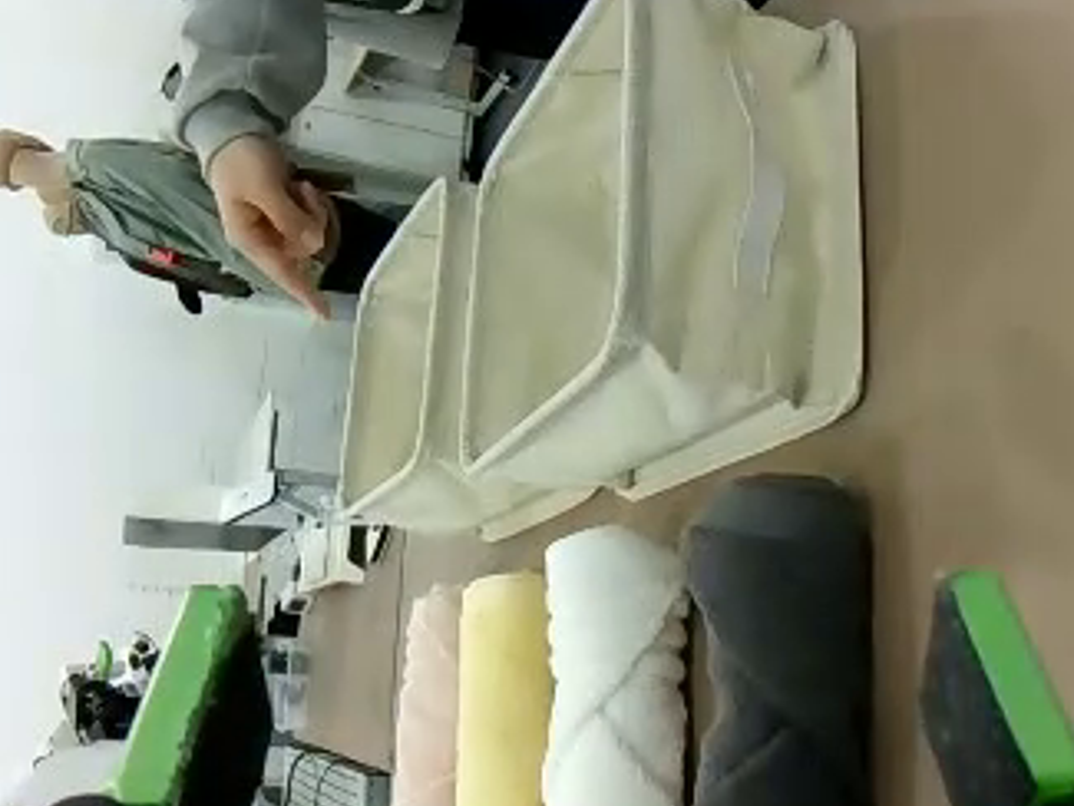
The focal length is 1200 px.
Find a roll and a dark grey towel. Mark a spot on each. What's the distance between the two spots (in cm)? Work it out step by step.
Roll: pixel (619, 602), depth ≈ 64.1 cm
Dark grey towel: pixel (781, 553), depth ≈ 50.8 cm
Gap in the image plane ≈ 8.9 cm
Depth gap = 64.1 − 50.8 = 13.3 cm
Straight-line distance = √(gap in the image plane² + depth gap²) = √(8.9² + 13.3²) = 16.0 cm
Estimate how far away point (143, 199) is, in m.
2.52
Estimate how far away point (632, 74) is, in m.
0.56
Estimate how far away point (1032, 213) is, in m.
0.47
